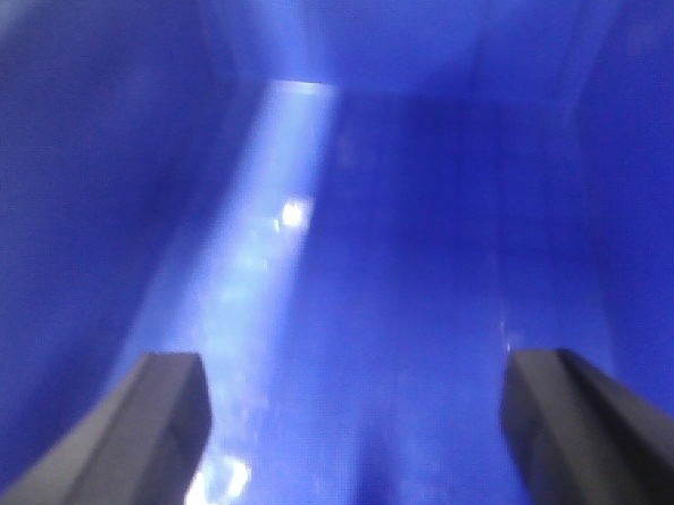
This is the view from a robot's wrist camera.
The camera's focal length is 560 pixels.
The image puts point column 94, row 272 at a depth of 0.330 meters.
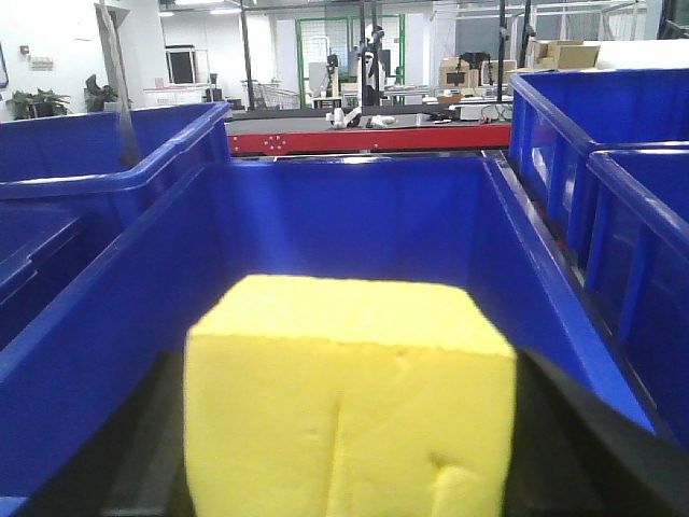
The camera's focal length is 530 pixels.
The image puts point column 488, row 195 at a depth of 0.548 meters.
